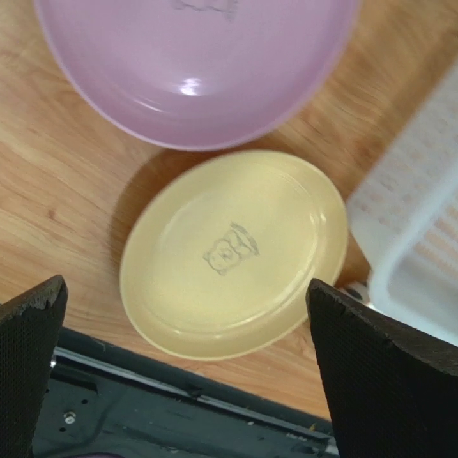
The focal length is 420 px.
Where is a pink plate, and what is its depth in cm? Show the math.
Location: (197, 71)
Edge pixels: (68, 75), (327, 75)
Size in the image = 327 - 68 = 259 px
Physical size ≈ 16.9 cm
Depth = focal length · physical size / size in the image = 420 · 16.9 / 259 = 27.4 cm
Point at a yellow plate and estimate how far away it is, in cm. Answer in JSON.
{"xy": [237, 235], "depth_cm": 35.4}
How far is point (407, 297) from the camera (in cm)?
33.7
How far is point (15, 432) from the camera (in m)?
0.106
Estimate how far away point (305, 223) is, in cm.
36.4
